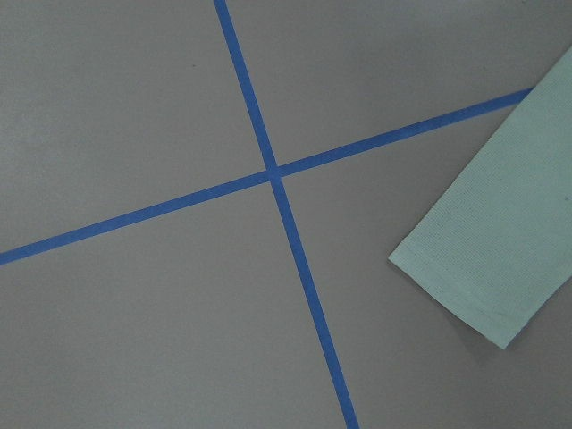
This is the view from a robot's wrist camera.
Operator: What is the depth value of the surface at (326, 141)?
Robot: Close to 362 millimetres.
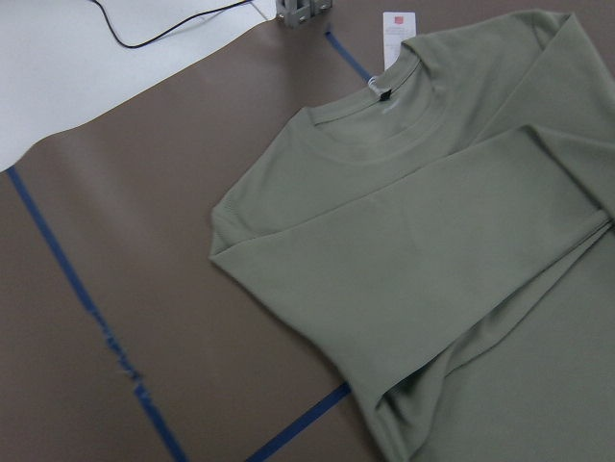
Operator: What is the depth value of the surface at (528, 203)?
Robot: Close to 466 millimetres.
